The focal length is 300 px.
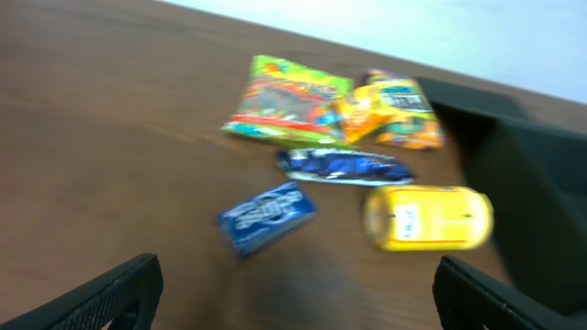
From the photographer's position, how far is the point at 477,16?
0.547 m

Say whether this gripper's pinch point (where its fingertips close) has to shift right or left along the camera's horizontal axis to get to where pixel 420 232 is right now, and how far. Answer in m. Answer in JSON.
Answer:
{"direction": "right", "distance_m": 0.101}

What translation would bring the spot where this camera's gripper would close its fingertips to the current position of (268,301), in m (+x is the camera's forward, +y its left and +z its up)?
(0.126, 0.020, -0.067)

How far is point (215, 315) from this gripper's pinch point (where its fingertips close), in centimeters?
14.4

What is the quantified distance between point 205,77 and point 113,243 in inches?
10.10

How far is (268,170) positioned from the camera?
312 mm

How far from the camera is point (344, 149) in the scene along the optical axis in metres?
0.336

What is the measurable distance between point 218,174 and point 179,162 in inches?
1.63

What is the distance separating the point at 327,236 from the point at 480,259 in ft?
0.494

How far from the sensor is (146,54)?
1.382ft

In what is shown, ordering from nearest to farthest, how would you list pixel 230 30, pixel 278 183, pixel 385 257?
pixel 385 257 → pixel 278 183 → pixel 230 30

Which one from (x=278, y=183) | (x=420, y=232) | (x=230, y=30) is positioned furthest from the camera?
(x=230, y=30)

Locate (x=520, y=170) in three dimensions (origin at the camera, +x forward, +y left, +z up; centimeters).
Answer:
(28.3, -21.6, -0.5)

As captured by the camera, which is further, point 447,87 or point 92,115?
point 447,87

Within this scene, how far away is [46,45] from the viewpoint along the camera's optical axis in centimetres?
39.1

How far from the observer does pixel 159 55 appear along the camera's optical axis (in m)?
0.425

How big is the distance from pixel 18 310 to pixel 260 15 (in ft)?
1.850

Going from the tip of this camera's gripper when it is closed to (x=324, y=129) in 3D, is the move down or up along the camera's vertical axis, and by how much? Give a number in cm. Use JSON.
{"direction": "up", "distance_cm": 7.4}

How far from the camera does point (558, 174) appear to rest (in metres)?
0.361

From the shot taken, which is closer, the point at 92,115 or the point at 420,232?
the point at 420,232

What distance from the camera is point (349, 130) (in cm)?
35.5

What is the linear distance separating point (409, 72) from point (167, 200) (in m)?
0.472

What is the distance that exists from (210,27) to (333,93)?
0.268 metres

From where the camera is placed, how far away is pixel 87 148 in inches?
11.29

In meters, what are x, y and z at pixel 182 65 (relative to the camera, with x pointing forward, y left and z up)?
(0.418, 0.160, 0.141)

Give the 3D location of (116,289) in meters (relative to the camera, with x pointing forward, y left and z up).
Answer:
(0.074, 0.045, -0.031)
